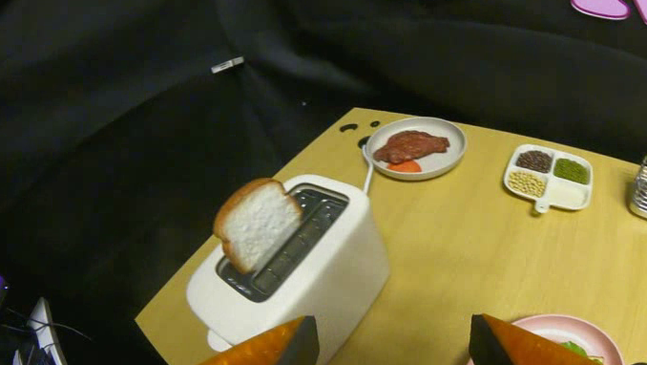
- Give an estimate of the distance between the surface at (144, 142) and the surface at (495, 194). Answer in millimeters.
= 838
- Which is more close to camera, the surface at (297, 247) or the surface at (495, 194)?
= surface at (297, 247)
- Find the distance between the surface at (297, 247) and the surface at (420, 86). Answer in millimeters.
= 608
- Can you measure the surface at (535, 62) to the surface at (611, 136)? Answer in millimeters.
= 259
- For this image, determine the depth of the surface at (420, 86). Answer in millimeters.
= 713
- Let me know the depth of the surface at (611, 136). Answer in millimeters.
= 462
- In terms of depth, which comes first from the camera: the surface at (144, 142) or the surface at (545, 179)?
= surface at (545, 179)
